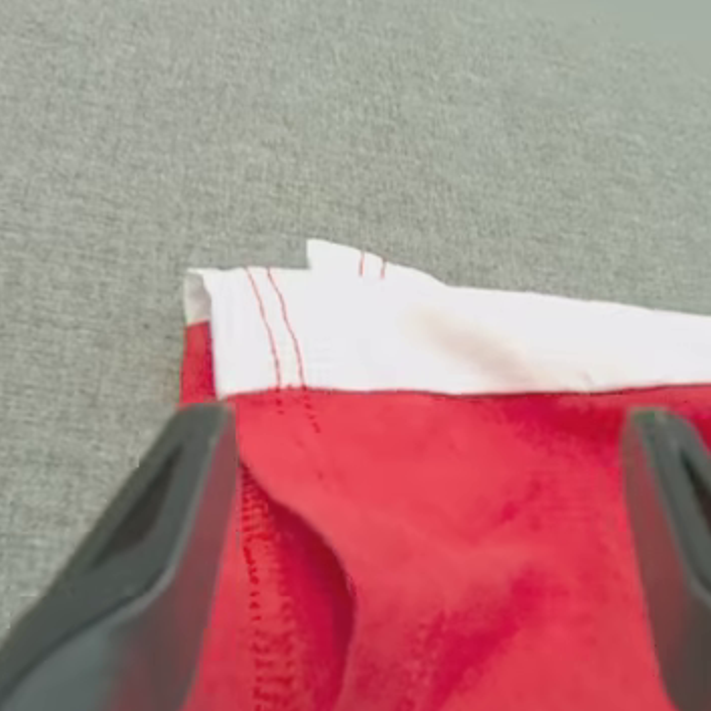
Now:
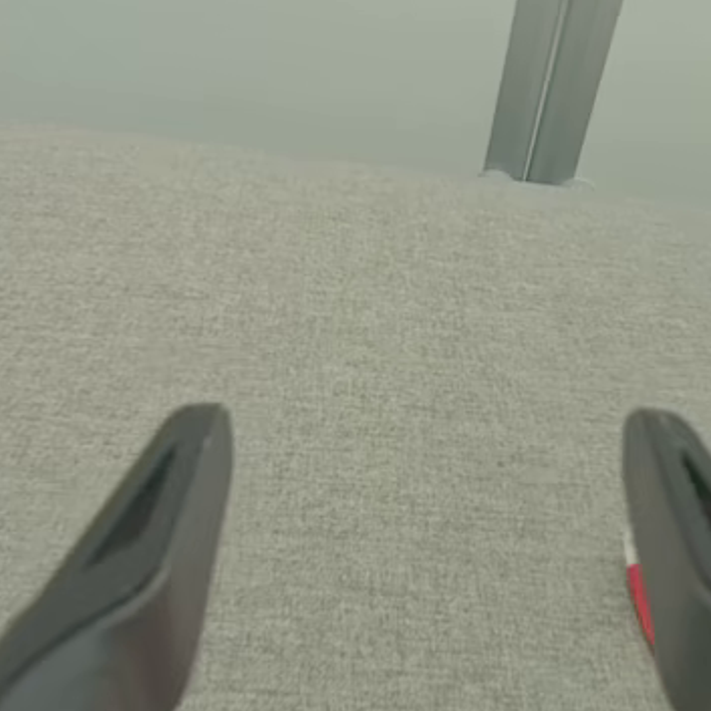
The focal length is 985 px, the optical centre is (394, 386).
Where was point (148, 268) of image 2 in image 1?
[23, 1]
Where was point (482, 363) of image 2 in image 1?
[419, 160]
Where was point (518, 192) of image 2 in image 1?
out of view
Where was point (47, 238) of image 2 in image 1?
out of view
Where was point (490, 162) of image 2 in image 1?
out of view
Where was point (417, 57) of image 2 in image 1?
out of view
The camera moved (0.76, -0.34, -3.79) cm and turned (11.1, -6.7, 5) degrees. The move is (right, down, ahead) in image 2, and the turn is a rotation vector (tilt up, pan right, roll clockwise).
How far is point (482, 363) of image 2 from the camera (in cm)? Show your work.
Match in image 1: (419, 160)
Lens distortion: small
With the camera's turn undone = (419, 160) rotated by (-11.1, 6.7, -5) degrees = (522, 347)
Parallax in x = 522 − 482 = 40 px
Pixels from centre = 522 − 394 = 128 px
Depth = (focal length × move right − pixels from centre × move ahead) ÷ parallax = (985 × 0.76 − 128 × (-3.79)) ÷ 40 = (748.6 − (-485.12)) ÷ 40 = 1233.72 ÷ 40 = 30.8 cm
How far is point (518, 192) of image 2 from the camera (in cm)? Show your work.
Match in image 1: out of view, so can't triangulate
Depth by eye ≈ 43.4 cm
